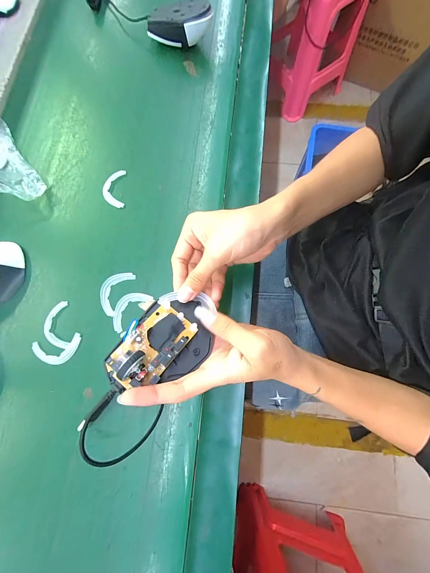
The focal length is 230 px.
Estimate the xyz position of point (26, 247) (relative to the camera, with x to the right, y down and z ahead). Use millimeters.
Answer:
(-276, -57, 341)

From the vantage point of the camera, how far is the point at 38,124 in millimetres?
386

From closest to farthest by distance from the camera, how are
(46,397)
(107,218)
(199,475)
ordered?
(199,475), (46,397), (107,218)

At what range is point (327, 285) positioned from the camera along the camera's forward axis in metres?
0.317

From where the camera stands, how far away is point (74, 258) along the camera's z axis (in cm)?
33.6

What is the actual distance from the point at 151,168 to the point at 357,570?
3.760 ft

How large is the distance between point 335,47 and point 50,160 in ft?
4.374

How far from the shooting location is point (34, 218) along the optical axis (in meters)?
0.349

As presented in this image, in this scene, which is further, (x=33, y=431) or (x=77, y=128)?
(x=77, y=128)

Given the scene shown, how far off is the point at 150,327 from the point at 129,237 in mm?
175

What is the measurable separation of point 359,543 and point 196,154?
50.95 inches

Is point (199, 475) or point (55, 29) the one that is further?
point (55, 29)

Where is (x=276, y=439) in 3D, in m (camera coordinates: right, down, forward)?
(0.244, 0.608, 0.924)

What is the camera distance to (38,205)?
352mm

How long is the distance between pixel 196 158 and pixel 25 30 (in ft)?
1.394

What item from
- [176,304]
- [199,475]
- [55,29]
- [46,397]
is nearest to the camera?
[176,304]

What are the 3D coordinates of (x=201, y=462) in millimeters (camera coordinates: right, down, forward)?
(-16, 204, 269)

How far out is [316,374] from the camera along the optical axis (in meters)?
0.237

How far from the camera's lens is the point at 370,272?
30.0cm

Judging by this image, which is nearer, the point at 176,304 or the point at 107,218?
the point at 176,304

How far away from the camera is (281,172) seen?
3.983 feet

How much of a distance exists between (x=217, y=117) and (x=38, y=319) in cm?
41.4

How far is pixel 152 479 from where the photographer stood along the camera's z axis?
0.880 ft
